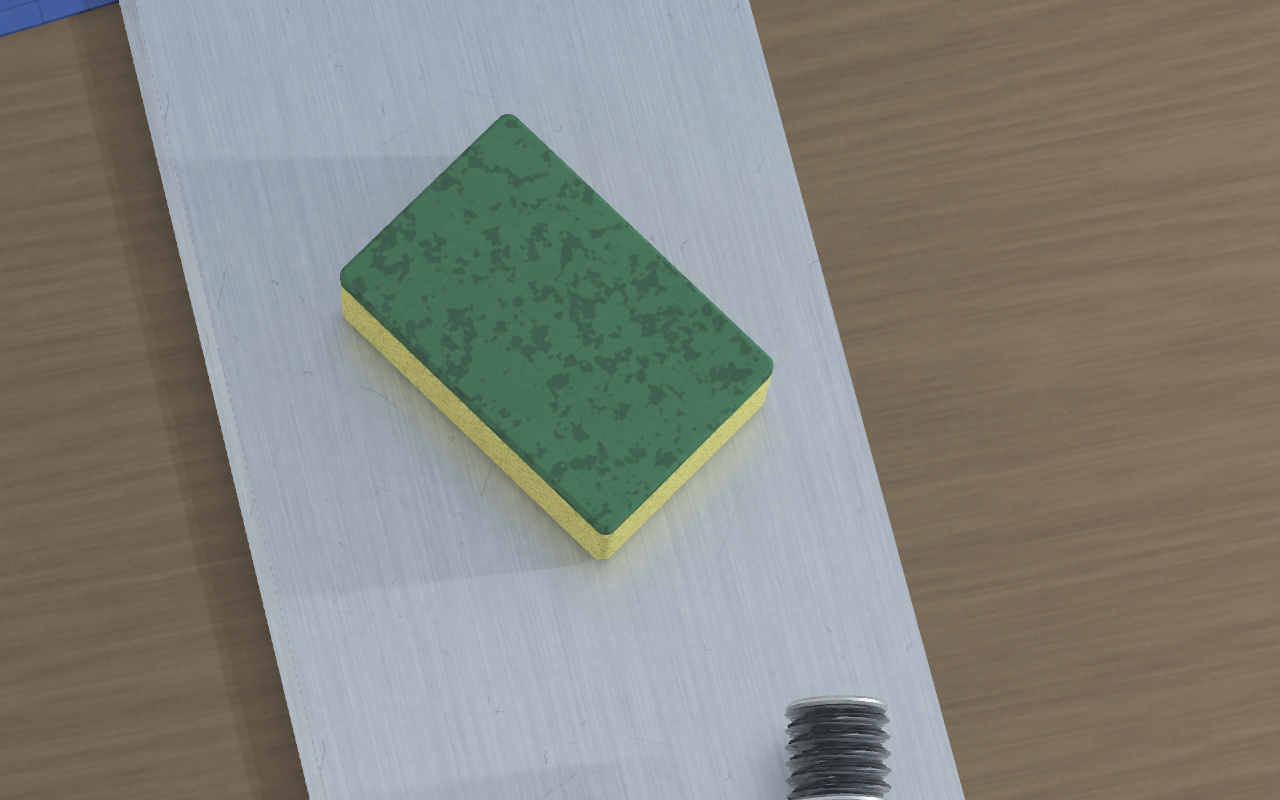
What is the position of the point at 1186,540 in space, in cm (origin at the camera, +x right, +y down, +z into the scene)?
(16.6, 4.3, 149.2)

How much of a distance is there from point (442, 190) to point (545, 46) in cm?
6.6

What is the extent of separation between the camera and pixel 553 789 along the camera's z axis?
3.983ft

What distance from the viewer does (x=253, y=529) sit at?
147.2 cm

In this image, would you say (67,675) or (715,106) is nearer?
(715,106)

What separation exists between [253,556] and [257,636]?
0.024 metres

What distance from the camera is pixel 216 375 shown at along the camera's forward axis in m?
1.483

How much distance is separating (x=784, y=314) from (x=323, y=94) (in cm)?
13.1

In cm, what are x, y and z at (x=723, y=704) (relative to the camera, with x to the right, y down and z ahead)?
(2.1, 7.6, 122.1)

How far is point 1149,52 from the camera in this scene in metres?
1.529

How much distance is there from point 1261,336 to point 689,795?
363 millimetres

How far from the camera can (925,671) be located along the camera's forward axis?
122.5 cm

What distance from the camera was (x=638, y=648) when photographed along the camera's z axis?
1224 millimetres

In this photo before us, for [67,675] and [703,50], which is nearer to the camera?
[703,50]

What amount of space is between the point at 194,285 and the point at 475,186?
0.292 meters

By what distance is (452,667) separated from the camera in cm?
122.0

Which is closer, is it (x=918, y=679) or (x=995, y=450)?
(x=918, y=679)

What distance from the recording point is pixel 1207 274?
59.55 inches

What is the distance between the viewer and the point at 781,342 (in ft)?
4.083

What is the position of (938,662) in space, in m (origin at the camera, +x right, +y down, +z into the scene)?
(0.090, 0.079, 1.479)

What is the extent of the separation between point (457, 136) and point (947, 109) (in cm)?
30.4
